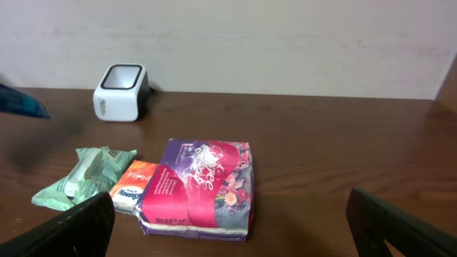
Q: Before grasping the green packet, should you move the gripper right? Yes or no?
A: No.
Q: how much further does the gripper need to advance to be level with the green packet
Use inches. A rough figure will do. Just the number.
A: 6
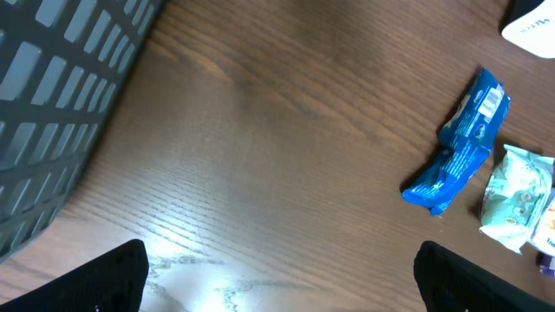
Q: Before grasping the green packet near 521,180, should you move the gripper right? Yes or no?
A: Yes.
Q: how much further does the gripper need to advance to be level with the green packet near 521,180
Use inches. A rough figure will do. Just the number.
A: 8
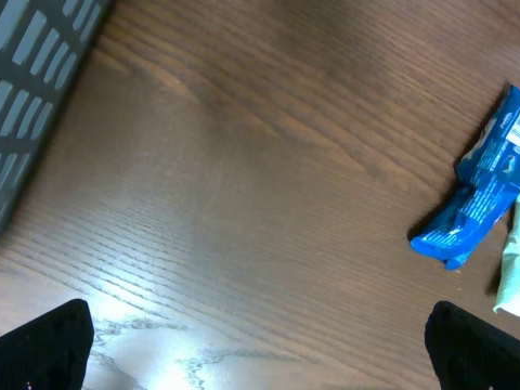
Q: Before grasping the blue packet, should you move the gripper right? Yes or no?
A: Yes.
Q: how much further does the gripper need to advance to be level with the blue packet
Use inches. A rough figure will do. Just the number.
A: 8
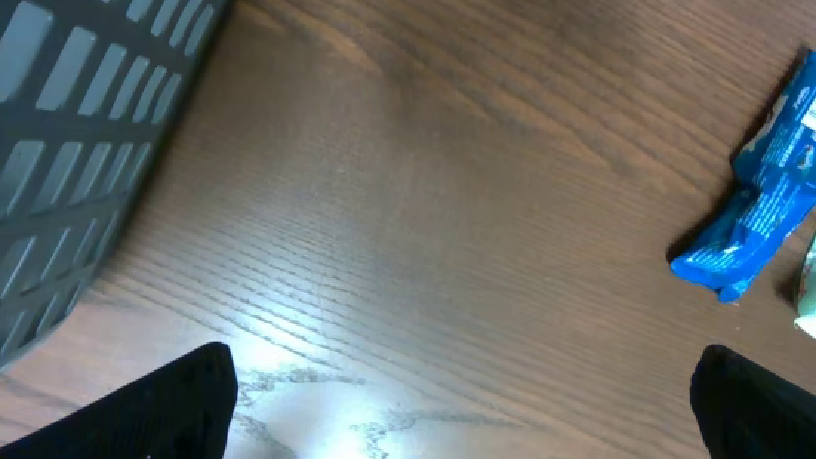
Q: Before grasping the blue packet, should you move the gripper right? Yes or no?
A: Yes.
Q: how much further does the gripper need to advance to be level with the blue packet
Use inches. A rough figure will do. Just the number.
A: 8
